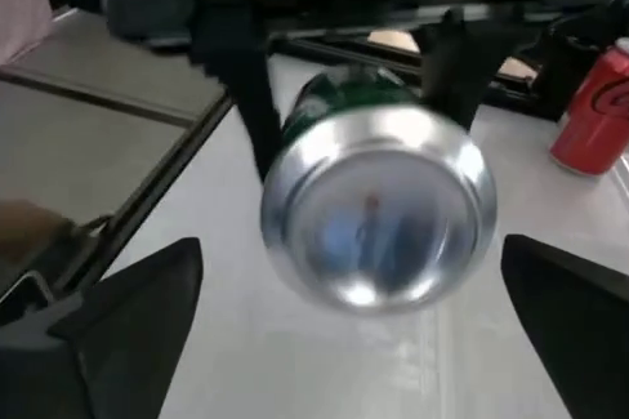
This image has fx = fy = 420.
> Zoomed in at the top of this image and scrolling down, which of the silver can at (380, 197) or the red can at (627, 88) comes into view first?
the red can
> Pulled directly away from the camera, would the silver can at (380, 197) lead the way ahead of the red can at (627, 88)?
no
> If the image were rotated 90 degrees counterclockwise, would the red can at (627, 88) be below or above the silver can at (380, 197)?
above
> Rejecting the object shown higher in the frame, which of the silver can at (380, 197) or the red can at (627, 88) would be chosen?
the silver can
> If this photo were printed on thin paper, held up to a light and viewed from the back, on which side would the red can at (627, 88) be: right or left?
left
